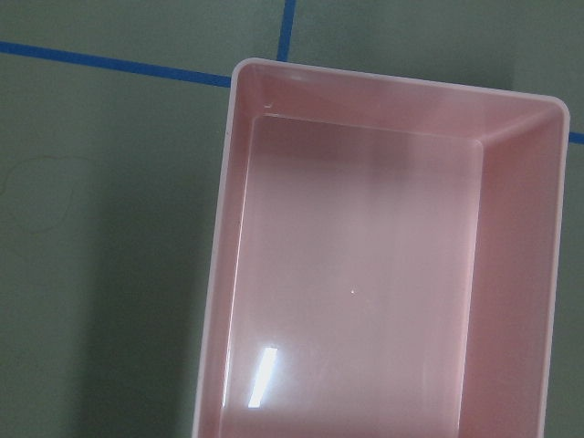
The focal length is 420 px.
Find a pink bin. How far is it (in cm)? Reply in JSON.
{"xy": [381, 282], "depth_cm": 39.1}
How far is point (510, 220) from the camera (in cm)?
35.3
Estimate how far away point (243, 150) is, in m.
0.364
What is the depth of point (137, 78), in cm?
38.7
